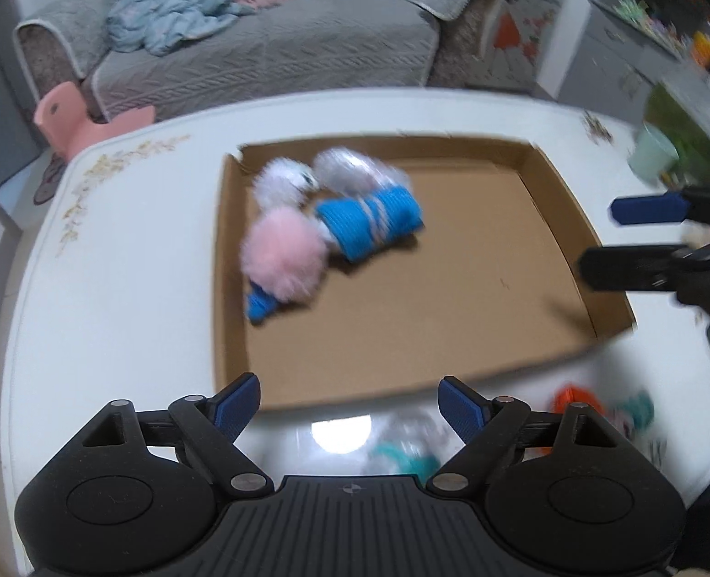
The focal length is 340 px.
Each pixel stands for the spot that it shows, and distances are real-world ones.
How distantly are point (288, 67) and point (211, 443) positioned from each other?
44.12 inches

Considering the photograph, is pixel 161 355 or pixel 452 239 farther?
pixel 452 239

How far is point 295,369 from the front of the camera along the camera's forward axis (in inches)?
9.19

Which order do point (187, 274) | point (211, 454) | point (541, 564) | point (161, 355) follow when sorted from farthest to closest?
point (187, 274) > point (161, 355) > point (211, 454) > point (541, 564)

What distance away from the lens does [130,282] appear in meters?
0.265

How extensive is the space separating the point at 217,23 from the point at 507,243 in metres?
1.067

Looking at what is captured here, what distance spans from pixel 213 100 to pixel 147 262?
35.58 inches

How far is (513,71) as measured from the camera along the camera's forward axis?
125.6cm

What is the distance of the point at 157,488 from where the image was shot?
0.167ft

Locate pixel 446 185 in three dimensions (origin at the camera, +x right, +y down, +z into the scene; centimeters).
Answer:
(9.3, -10.5, 32.9)

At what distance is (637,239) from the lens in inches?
13.00

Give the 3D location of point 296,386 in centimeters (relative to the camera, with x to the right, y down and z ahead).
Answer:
(-4.0, 6.8, 22.8)

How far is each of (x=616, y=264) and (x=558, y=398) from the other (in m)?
0.164

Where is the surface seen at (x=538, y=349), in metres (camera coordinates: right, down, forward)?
(0.150, 0.049, 0.248)

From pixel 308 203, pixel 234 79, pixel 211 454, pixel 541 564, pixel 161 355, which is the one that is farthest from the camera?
pixel 234 79

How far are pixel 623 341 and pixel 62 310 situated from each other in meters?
0.558

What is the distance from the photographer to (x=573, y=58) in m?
1.015

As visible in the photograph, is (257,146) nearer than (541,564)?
No

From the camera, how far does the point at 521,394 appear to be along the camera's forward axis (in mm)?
234

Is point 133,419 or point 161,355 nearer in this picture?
point 133,419

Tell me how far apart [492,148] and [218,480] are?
37.3 cm

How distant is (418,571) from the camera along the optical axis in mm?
37

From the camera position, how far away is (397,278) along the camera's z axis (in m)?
0.273
